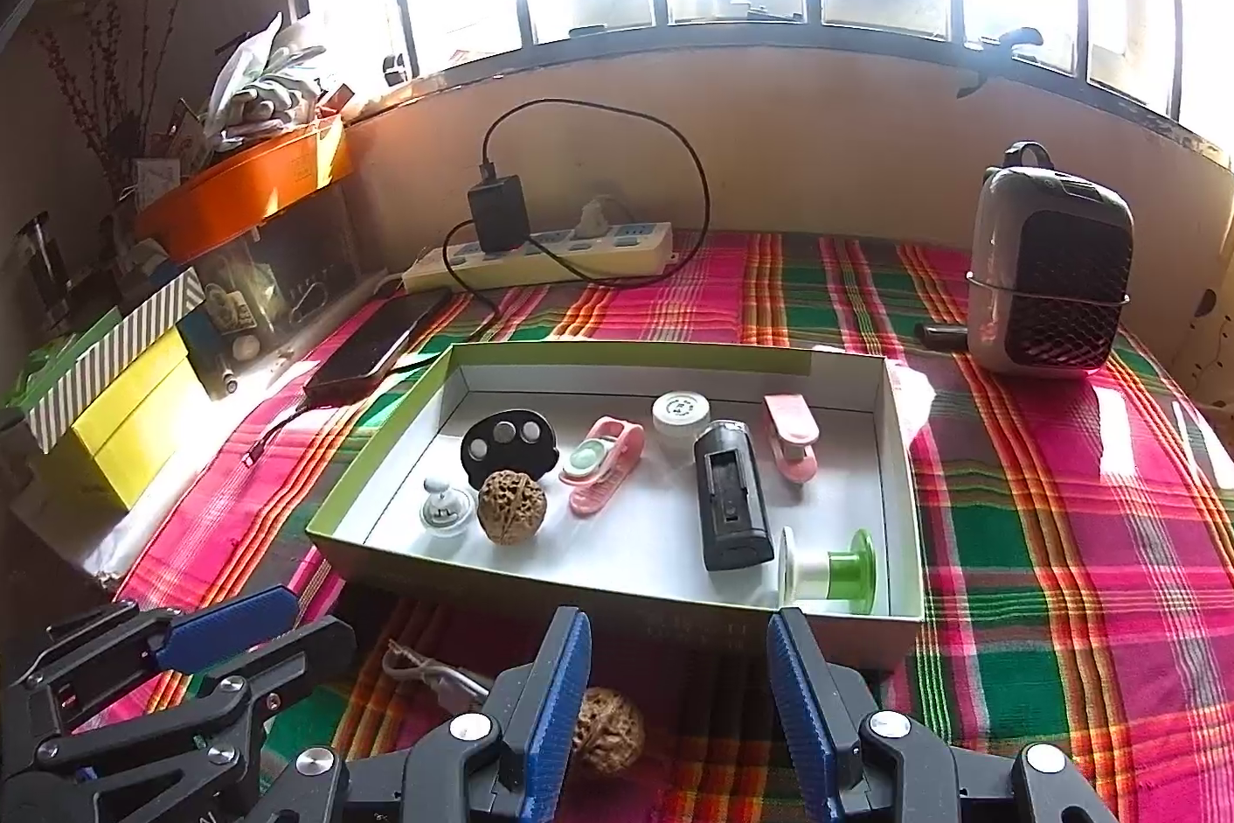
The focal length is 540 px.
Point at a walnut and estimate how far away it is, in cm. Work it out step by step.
Location: (512, 507)
Opposite edges: (512, 470), (512, 546)
Size in the image = 546 - 470 = 76 px
Real size: about 3.1 cm
Distance from the camera = focal length * real size / size in the image = 540 * 3.1 / 76 = 22.0 cm
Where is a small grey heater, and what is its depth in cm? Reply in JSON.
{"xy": [1050, 287], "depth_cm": 23.5}
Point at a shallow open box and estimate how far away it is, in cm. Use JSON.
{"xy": [538, 593], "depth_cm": 17.3}
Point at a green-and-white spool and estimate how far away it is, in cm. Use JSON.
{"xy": [831, 571], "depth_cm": 17.3}
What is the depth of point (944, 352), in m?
0.314
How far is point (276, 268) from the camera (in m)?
0.412
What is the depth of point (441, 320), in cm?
41.1
